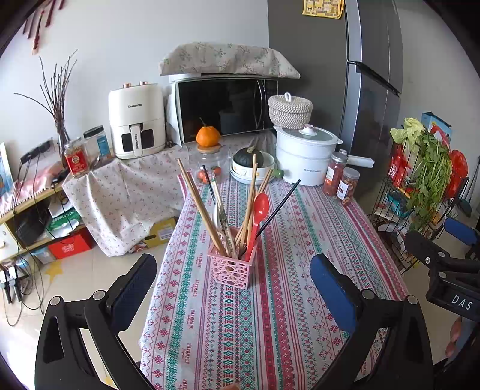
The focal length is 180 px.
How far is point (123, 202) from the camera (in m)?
0.683
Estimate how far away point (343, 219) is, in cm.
49.7
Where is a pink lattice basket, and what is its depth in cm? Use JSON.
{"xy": [229, 271], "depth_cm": 31.7}
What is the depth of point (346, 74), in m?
0.538
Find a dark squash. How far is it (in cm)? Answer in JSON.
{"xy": [244, 157], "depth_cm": 61.4}
